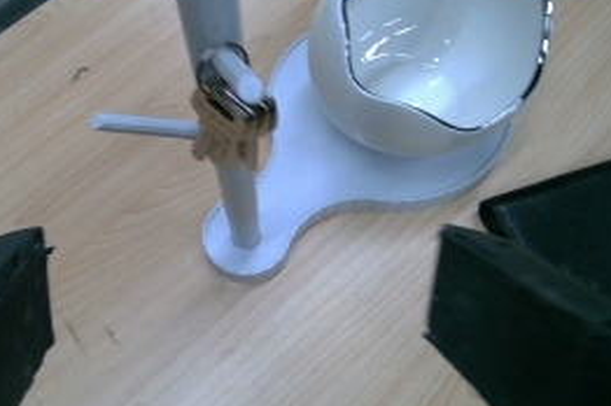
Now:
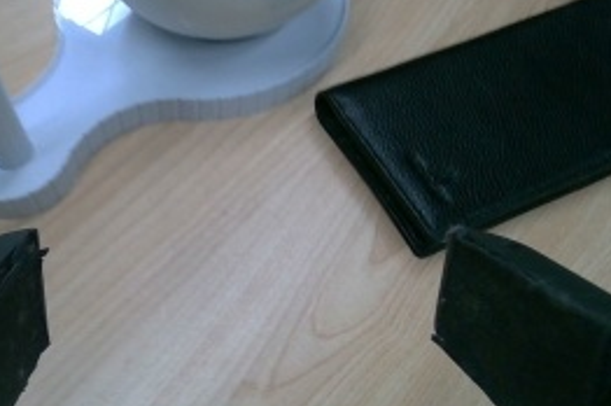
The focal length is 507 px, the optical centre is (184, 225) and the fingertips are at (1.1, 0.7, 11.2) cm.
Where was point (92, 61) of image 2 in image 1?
[301, 162]
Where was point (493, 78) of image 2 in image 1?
out of view
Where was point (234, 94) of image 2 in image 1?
[414, 198]
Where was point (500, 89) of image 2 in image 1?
out of view
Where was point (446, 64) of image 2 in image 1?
[597, 179]
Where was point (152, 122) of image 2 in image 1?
[346, 212]
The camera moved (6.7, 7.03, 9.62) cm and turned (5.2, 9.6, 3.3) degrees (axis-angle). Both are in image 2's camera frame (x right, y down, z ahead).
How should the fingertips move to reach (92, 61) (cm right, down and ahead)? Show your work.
Same point in image 1: (301, 162)
Lens distortion: small
Corrected for the turn = (301, 162) rotated by (-5.2, -9.6, -3.3) degrees = (211, 205)
Parallax in y = 205 − 61 = 144 px
Pixels from centre = 205 − 225 = -20 px
Depth = (focal length × move down − pixels from centre × move ahead) ÷ parallax = (507 × 7.03 − (-20) × 9.62) ÷ 144 = (3564.21 − (-192.4)) ÷ 144 = 3756.61 ÷ 144 = 26.1 cm
Right of the camera = (x − centre x) × depth ÷ focal length = (92 − 184) × 26.1 ÷ 507 = -4.7 cm
Down from the camera = (y − centre y) × depth ÷ focal length = (61 − 225) × 26.1 ÷ 507 = -8.4 cm
Offset = (right, down, depth) − fingertips = (-4.7, -8.4, 26.1) − (1.1, 0.7, 11.2) = (-5.8, -9.1, 14.9) cm
Between the fingers? no
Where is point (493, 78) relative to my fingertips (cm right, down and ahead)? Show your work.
Same point in image 1: out of view, so can't triangulate
Estimated depth ≈ 24.5 cm
Right of the camera ≈ 15.1 cm
Down from the camera ≈ -7.2 cm
Offset = (right, down, depth) − fingertips = (15.1, -7.2, 24.5) − (1.1, 0.7, 11.2) = (14.0, -7.9, 13.3) cm
Between the fingers? no
